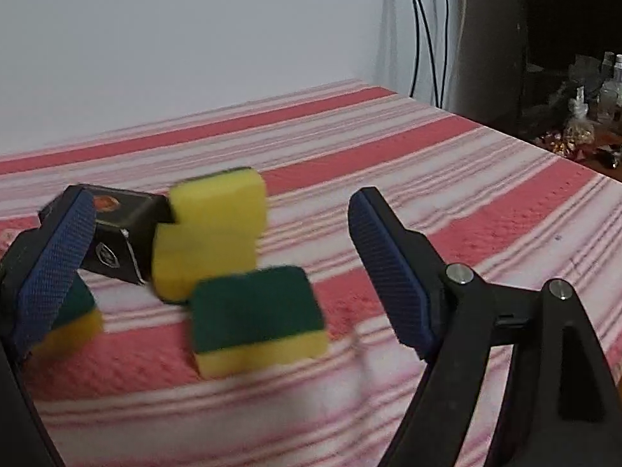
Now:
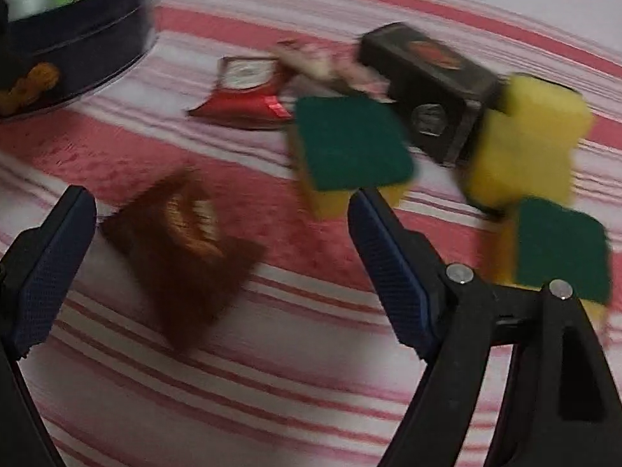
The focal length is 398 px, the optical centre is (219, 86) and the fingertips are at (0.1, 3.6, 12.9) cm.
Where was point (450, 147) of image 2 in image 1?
[135, 269]
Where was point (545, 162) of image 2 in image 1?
[221, 244]
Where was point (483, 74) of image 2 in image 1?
[139, 201]
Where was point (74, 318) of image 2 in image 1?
out of view
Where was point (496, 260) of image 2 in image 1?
[190, 341]
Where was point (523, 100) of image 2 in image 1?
[185, 203]
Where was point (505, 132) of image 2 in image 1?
[174, 238]
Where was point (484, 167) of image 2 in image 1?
[156, 276]
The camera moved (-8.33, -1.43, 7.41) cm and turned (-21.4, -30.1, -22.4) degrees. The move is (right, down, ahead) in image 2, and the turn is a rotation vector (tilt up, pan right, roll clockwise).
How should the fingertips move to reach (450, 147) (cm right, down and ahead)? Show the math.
Same point in image 1: (135, 269)
Lens distortion: too large to triangulate
Depth by eye: about 21.1 cm
Right of the camera: about 14.1 cm
Down from the camera: about 3.7 cm
Offset = (right, down, depth) - fingertips = (14.1, 3.7, 21.1) - (0.1, 3.6, 12.9) = (14.0, 0.1, 8.2) cm
If I closed now, would that point be between the fingertips? no
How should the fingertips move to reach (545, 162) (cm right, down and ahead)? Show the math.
Same point in image 1: (221, 244)
Lens distortion: too large to triangulate
Depth by eye: about 17.4 cm
Right of the camera: about 19.4 cm
Down from the camera: about 4.5 cm
Offset = (right, down, depth) - fingertips = (19.4, 4.5, 17.4) - (0.1, 3.6, 12.9) = (19.3, 0.9, 4.5) cm
If I closed now, would that point be between the fingertips? no
